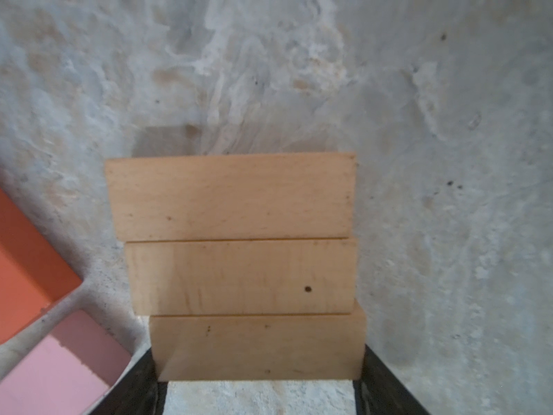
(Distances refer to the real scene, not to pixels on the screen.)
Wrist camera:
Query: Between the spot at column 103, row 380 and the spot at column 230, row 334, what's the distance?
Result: 5.2 centimetres.
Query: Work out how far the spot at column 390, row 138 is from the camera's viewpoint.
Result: 8.5 centimetres.
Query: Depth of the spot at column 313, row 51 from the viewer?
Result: 7.9 centimetres.
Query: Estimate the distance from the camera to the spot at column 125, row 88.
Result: 7.7 centimetres.
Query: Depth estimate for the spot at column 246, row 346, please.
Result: 7.6 centimetres.
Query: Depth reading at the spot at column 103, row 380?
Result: 7.8 centimetres.
